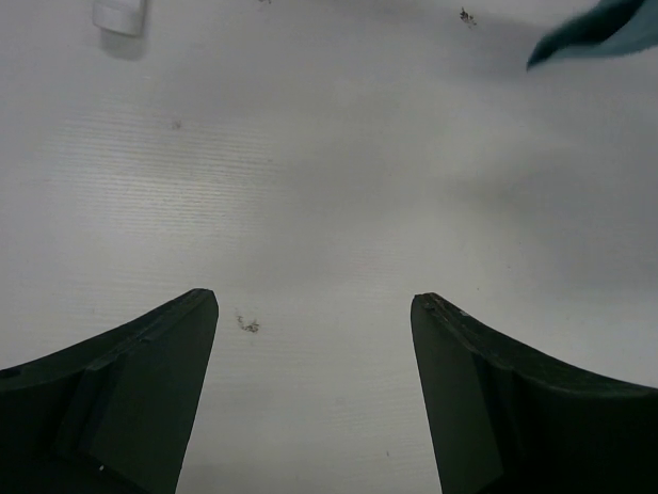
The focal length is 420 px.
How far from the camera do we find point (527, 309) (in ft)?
1.228

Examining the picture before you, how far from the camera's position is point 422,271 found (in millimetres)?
352

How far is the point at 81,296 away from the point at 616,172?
50.0 cm

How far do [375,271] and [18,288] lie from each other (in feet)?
0.831

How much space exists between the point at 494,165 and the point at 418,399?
0.221 metres

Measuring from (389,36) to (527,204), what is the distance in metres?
0.200

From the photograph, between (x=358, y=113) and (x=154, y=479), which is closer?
(x=154, y=479)

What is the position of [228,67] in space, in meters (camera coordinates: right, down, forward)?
(-0.080, -0.143, 0.332)

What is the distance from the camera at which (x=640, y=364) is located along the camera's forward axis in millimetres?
399

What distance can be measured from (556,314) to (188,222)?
332mm

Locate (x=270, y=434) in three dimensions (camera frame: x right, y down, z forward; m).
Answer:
(-0.043, 0.137, 0.301)

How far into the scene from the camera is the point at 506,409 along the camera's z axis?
0.073m

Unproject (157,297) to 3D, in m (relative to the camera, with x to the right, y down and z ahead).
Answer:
(-0.122, 0.035, 0.293)

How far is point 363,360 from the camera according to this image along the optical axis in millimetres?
327

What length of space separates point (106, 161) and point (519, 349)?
30.1 centimetres

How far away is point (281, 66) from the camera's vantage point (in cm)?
34.4

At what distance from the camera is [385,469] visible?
0.319 m

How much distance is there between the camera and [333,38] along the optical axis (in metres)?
0.360

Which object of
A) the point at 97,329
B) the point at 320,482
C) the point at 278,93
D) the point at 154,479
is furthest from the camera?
the point at 278,93

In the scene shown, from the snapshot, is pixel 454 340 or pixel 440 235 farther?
pixel 440 235

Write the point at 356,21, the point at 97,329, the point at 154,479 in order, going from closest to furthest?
1. the point at 154,479
2. the point at 97,329
3. the point at 356,21

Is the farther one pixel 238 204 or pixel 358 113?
pixel 358 113

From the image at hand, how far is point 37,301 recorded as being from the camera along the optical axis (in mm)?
273
